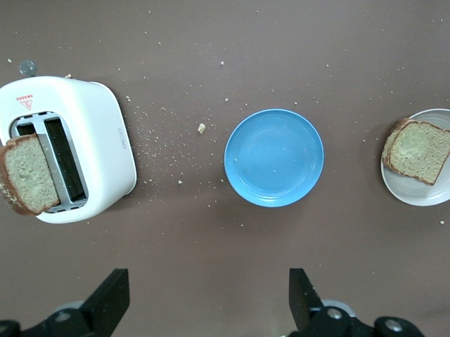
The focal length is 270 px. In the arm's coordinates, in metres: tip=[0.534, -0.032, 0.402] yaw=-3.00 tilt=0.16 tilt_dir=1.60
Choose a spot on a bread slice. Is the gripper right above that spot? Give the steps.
Bread slice: pixel (27, 186)
Going straight down, the gripper lands at: (225, 155)
Gap right in the image: about -0.262 m
Gap up in the image: about -0.001 m
Image right, in the arm's axes = (cos(yaw), sin(yaw)) = (cos(-3.00), sin(-3.00)) = (-0.990, -0.141)
Image up, in the arm's axes = (-sin(yaw), cos(yaw)) = (0.141, -0.990)
Move = gap right * image right + gap up * image up = -0.262 * (-0.990, -0.141) + (-0.001) * (0.141, -0.990) = (0.259, 0.038) m
New position = tip + move = (0.534, -0.032) + (0.259, 0.038) = (0.793, 0.006) m
Distance to move = sqrt(0.259^2 + 0.038^2) = 0.262 m
Lined up (within 0.02 m)? 0.262 >= 0.02, so no
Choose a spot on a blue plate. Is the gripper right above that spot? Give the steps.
Blue plate: pixel (274, 150)
Going straight down, the gripper lands at: (225, 155)
Gap right in the image: about 0.100 m
Gap up in the image: about 0.005 m
Image right, in the arm's axes = (cos(yaw), sin(yaw)) = (cos(-3.00), sin(-3.00)) = (-0.990, -0.141)
Image up, in the arm's axes = (-sin(yaw), cos(yaw)) = (0.141, -0.990)
Move = gap right * image right + gap up * image up = 0.100 * (-0.990, -0.141) + 0.005 * (0.141, -0.990) = (-0.098, -0.019) m
New position = tip + move = (0.534, -0.032) + (-0.098, -0.019) = (0.436, -0.051) m
Distance to move = sqrt((-0.098)^2 + (-0.019)^2) = 0.100 m
Lined up (within 0.02 m)? 0.100 >= 0.02, so no
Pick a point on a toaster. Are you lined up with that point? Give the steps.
Toaster: pixel (74, 115)
Going straight down, the gripper lands at: (225, 155)
Gap right in the image: about -0.213 m
Gap up in the image: about 0.089 m
Image right, in the arm's axes = (cos(yaw), sin(yaw)) = (cos(-3.00), sin(-3.00)) = (-0.990, -0.141)
Image up, in the arm's axes = (-sin(yaw), cos(yaw)) = (0.141, -0.990)
Move = gap right * image right + gap up * image up = -0.213 * (-0.990, -0.141) + 0.089 * (0.141, -0.990) = (0.223, -0.058) m
New position = tip + move = (0.534, -0.032) + (0.223, -0.058) = (0.757, -0.090) m
Distance to move = sqrt(0.223^2 + (-0.058)^2) = 0.230 m
Lined up (within 0.02 m)? 0.230 >= 0.02, so no
